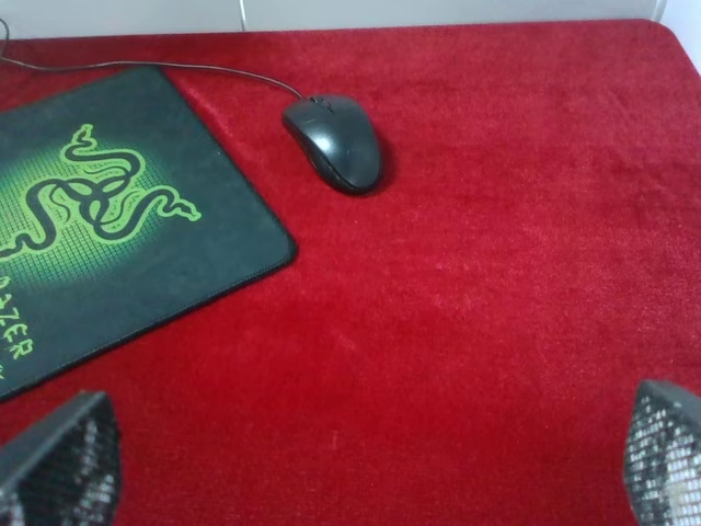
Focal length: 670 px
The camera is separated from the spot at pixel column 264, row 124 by 0.56 metres.
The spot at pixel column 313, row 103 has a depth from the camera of 0.53 metres.
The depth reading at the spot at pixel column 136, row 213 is 0.50 metres.
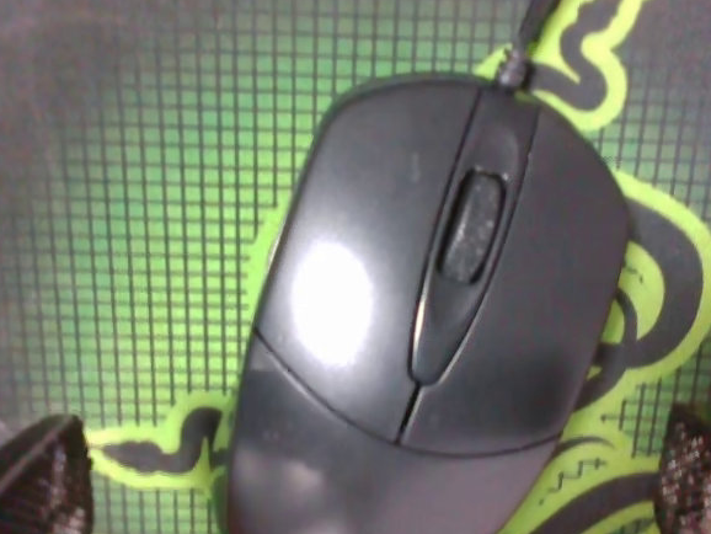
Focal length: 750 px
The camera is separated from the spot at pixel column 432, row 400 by 0.12 metres.
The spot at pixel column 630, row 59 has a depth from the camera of 0.14 metres.
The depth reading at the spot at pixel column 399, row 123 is 0.13 metres.
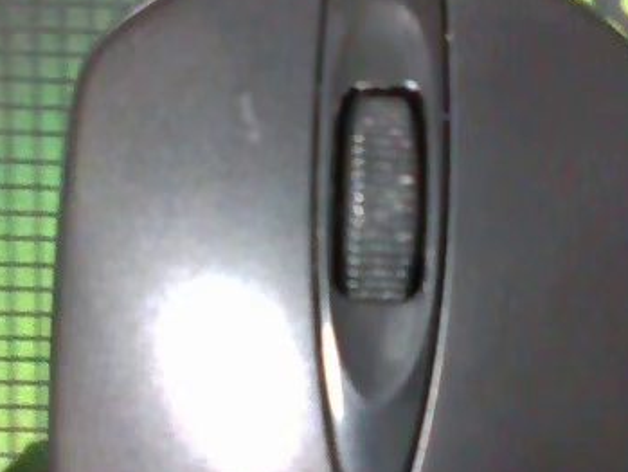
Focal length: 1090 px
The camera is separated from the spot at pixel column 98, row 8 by 0.15 metres.
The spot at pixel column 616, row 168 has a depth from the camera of 0.10 metres.
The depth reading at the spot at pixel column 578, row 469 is 0.10 metres.
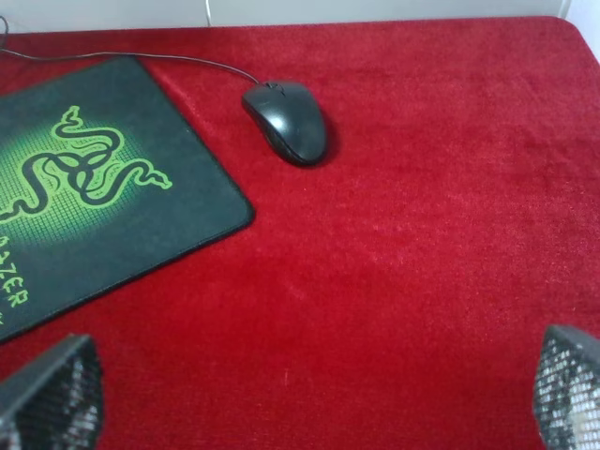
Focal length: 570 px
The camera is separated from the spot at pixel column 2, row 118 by 0.55 metres.
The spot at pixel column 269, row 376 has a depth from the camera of 0.38 metres.
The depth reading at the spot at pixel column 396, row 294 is 0.42 metres.
